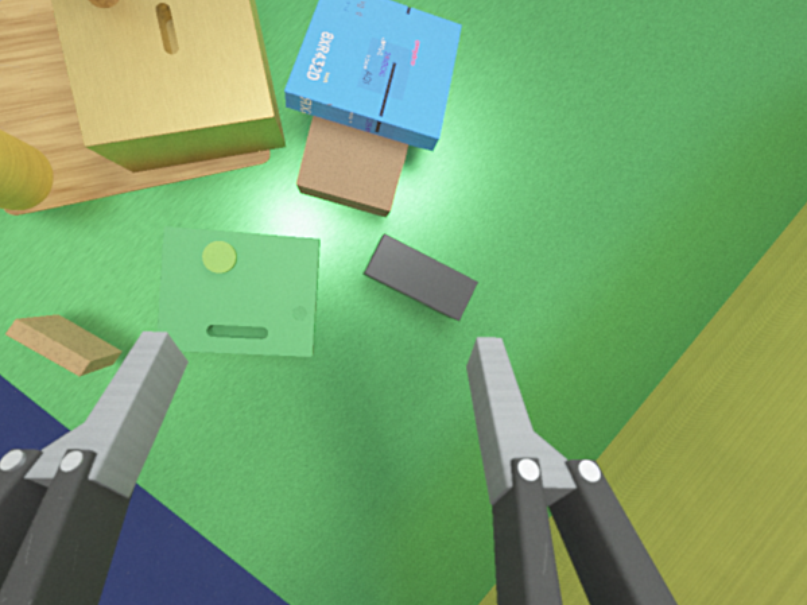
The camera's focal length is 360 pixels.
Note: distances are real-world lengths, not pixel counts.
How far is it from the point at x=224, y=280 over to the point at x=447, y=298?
About 22.4 cm.
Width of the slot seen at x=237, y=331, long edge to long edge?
About 1.2 cm.
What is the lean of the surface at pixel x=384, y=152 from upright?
About 90 deg.
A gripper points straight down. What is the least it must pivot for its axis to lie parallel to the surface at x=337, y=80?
About 73 deg.
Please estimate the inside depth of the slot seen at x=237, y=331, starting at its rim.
About 1.7 cm.
